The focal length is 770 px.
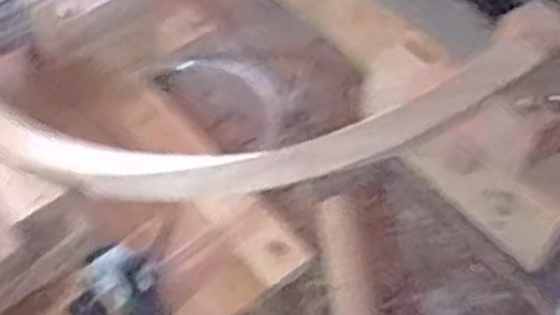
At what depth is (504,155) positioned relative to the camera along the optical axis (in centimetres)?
65.1

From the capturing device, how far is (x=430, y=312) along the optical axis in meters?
0.681

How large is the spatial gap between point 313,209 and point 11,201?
27.1 cm

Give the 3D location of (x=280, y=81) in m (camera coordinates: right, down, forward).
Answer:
(0.000, -0.082, 0.831)

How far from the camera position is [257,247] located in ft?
2.263

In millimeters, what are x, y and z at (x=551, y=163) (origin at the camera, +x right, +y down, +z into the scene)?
(222, 5, 645)

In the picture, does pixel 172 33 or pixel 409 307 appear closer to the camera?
pixel 409 307

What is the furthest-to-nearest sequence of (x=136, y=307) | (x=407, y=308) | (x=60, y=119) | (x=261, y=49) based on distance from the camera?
(x=261, y=49), (x=60, y=119), (x=407, y=308), (x=136, y=307)

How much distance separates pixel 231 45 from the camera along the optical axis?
0.848 m

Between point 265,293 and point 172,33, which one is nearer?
point 265,293

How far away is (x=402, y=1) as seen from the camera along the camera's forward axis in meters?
0.763

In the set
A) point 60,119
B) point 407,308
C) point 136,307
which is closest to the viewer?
point 136,307

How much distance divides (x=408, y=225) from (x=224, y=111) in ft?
0.703

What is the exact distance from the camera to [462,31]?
2.436 ft

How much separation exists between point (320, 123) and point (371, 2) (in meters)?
0.131

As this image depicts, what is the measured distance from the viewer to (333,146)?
1.970 ft

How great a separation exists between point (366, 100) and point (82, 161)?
0.269 metres

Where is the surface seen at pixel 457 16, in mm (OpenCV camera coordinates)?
(170, -136, 751)

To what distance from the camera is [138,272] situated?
0.642 m

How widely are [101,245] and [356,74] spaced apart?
0.328 meters

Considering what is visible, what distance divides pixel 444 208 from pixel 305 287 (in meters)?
0.154

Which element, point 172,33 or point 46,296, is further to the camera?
point 172,33

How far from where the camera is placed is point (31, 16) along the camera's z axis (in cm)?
75.3
